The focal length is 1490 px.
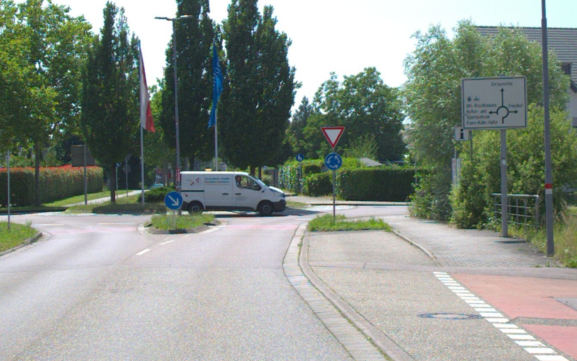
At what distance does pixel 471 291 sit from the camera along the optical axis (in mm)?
21483

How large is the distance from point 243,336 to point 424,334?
1821mm

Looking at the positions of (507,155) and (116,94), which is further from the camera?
(116,94)

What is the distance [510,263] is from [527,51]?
23.8 m

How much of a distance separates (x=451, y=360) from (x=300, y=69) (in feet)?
198

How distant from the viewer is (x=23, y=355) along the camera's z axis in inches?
523

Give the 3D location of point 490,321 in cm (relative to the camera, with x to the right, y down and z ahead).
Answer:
(228, 158, 1686)

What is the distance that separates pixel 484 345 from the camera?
1402 centimetres

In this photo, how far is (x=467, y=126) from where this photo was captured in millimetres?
43263

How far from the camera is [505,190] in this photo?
4149 cm

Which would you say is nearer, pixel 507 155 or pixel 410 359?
pixel 410 359

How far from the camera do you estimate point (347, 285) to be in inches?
862

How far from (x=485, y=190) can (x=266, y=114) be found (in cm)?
2974

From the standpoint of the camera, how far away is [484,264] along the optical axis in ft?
92.4

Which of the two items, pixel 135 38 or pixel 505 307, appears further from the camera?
pixel 135 38

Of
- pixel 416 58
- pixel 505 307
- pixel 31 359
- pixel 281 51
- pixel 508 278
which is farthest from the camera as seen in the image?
pixel 281 51

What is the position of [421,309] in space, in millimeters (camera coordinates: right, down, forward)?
(1617, 1555, 18097)

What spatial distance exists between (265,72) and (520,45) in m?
23.0

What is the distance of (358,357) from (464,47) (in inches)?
1499

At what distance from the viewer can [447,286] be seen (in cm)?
2254

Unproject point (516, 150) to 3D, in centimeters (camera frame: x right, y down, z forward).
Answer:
(650, -85, 4271)

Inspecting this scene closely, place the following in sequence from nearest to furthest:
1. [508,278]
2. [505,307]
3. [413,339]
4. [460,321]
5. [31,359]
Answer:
[31,359] → [413,339] → [460,321] → [505,307] → [508,278]

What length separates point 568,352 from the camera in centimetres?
1336
